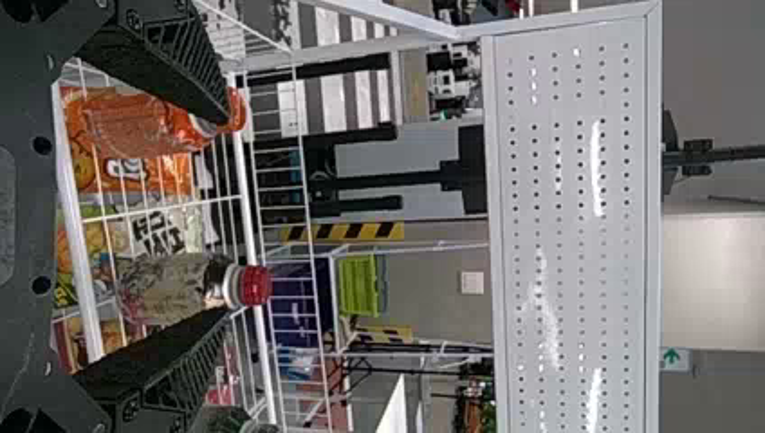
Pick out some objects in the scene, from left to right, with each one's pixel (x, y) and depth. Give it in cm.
- clear bottle with red cap: [165, 291], 32.9 cm
- green plastic crate: [358, 275], 197.6 cm
- white perforated metal panel: [572, 145], 45.7 cm
- green exit sign: [672, 359], 270.4 cm

